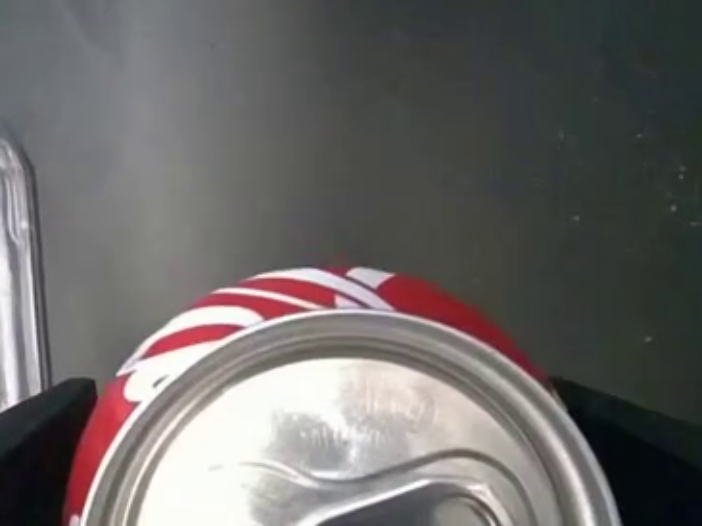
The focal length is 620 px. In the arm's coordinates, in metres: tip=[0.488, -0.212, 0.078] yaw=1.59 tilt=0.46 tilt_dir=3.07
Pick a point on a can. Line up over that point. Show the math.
Can: pixel (340, 484)
Spot straight below the gripper: (320, 410)
Gap right in the image ≈ -0.004 m
Gap up in the image ≈ -0.005 m
Image right, in the arm's axes = (cos(yaw), sin(yaw)) = (cos(1.59), sin(1.59)) = (-0.019, 1.000)
Image up, in the arm's axes = (-sin(yaw), cos(yaw)) = (-1.000, -0.019)
Move = gap right × image right + gap up × image up = -0.004 × (-0.019, 1.000) + (-0.005) × (-1.000, -0.019) = (0.005, -0.004) m
Target = tip + move = (0.488, -0.212) + (0.005, -0.004) = (0.493, -0.216) m
Distance to move = √(0.005² + (-0.004)²) = 0.006 m
Lined up before the move (within 0.02 m)? 0.006 < 0.02, so yes
